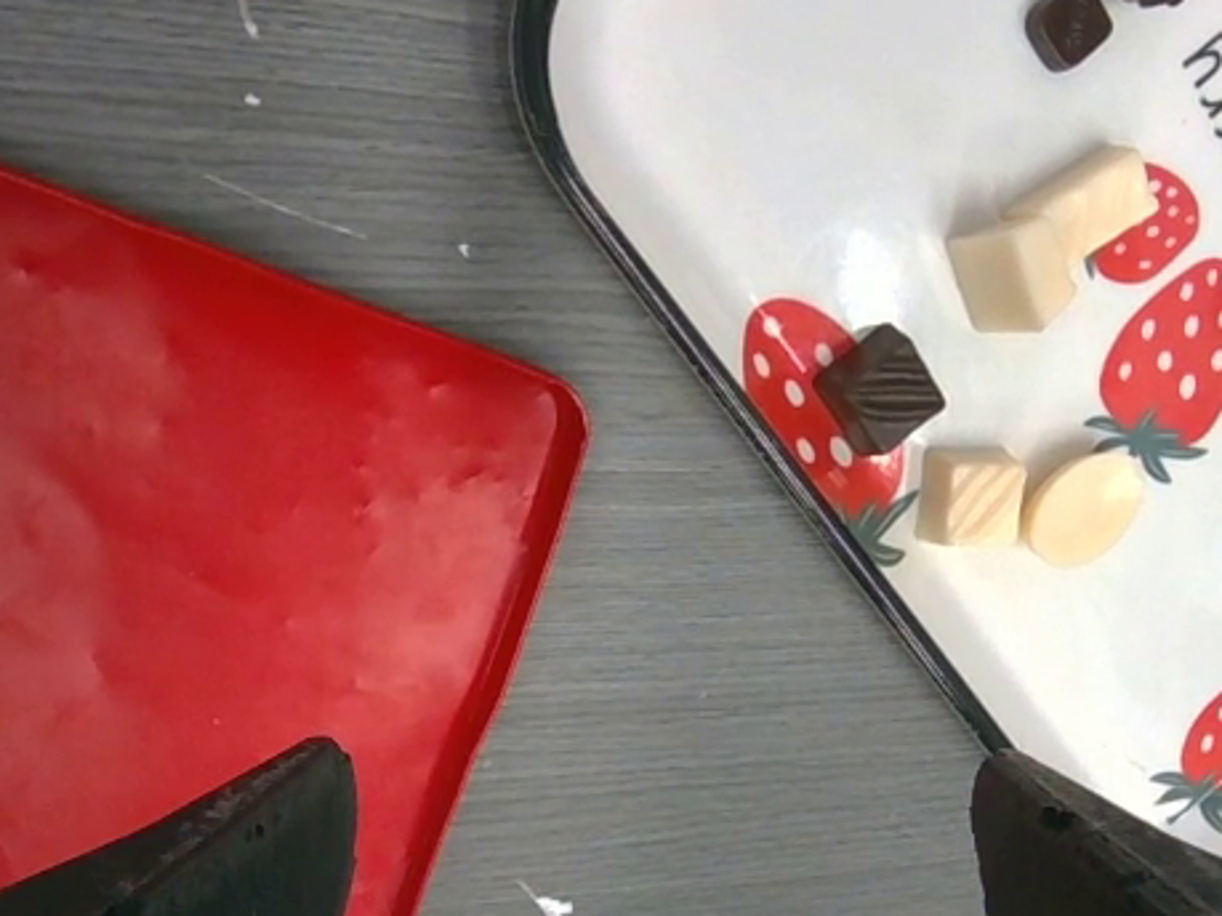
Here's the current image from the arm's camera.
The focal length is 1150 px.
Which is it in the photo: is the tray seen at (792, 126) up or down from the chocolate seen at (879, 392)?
up
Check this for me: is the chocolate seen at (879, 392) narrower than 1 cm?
No.
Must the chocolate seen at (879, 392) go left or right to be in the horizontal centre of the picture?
left
